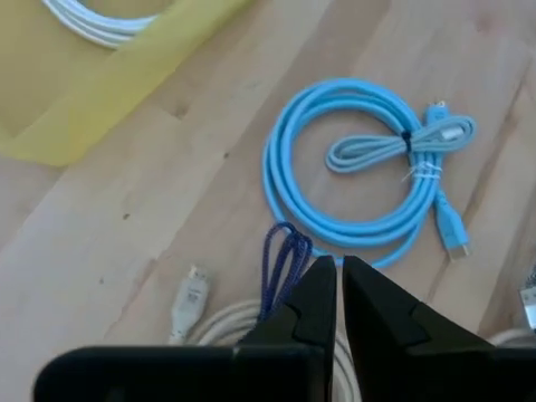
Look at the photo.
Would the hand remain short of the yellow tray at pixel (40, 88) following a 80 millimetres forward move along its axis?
yes

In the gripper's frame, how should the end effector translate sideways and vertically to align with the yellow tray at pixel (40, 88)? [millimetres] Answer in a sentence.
The in-plane displacement from the gripper axis to the yellow tray at pixel (40, 88) amounts to 202 millimetres left and 46 millimetres up.

